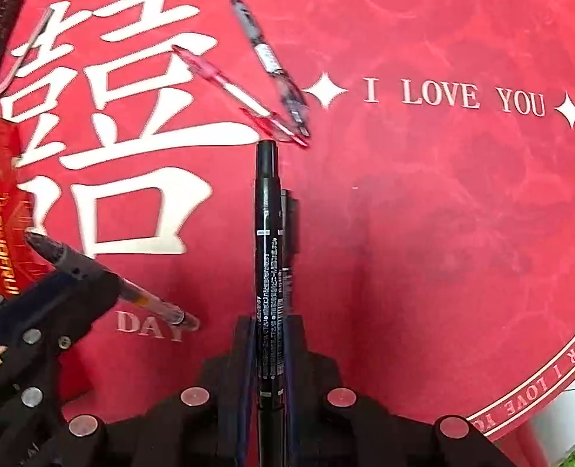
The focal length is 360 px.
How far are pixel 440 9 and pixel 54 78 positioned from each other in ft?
1.171

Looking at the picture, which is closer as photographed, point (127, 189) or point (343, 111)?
point (343, 111)

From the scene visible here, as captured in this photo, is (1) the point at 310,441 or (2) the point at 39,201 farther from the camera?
(2) the point at 39,201

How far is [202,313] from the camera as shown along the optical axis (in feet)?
0.827

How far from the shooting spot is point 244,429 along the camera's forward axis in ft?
0.246

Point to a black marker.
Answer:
[267, 243]

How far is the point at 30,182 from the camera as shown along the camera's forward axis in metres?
0.289

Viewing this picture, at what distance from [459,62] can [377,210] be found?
0.126 meters

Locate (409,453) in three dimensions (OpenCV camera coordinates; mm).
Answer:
(28, 48, 66)

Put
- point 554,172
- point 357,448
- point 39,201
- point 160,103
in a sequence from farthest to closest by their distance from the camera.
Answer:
point 39,201
point 160,103
point 554,172
point 357,448

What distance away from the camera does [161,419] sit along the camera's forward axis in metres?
0.069

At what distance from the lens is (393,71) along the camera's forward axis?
22.8 centimetres

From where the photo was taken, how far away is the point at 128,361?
0.869ft

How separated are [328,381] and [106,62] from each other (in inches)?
12.53

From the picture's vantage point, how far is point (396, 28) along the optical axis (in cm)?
22.7

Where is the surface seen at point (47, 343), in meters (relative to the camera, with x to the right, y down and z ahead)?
(-0.081, 0.038, 0.100)

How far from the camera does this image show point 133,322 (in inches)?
10.39

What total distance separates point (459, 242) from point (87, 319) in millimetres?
216
